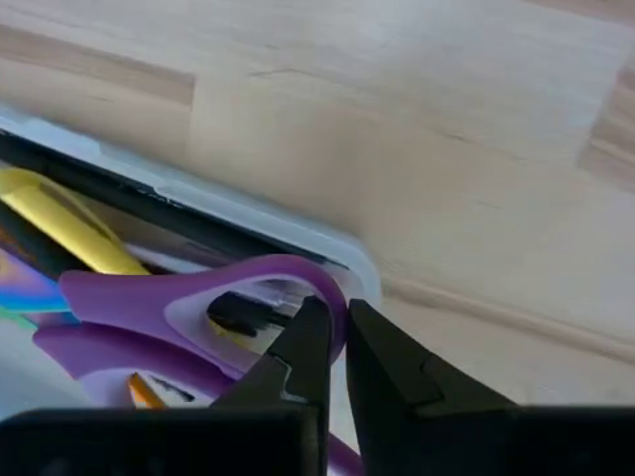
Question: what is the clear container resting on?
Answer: a wooden surface

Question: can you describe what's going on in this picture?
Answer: a black gripper is at the purple handle of a pair of scissors, which sits with some other items in a clear container on a light wood surface.

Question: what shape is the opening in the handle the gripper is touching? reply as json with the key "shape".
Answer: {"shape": "oval"}

Question: Which is at less depth: the small purple-handled scissors near x=168, y=311 or the spot at x=57, y=78?
Answer: the small purple-handled scissors near x=168, y=311

Question: Checking: how far is the spot at x=592, y=389 from my camera right now?
Answer: ~15.7 cm

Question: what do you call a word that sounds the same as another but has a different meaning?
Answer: it's called a homophone.

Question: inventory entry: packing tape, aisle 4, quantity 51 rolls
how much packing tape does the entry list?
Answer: 51 rolls

Question: Order the spot at x=330, y=356 and the spot at x=221, y=131 by distance to the camera: which is closest?
Answer: the spot at x=330, y=356

